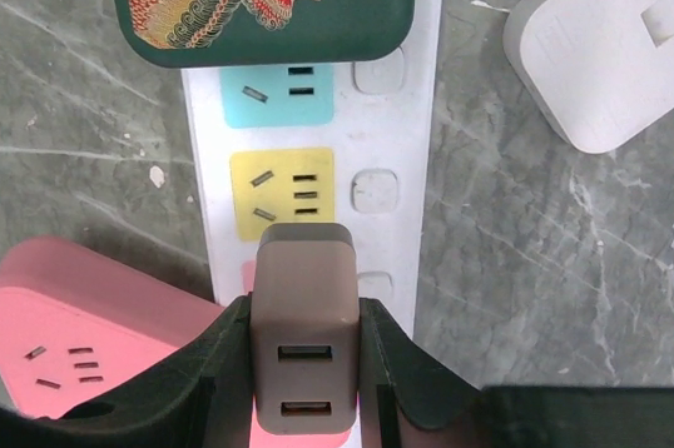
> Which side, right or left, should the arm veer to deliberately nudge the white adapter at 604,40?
right
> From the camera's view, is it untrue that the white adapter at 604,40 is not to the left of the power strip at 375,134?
no
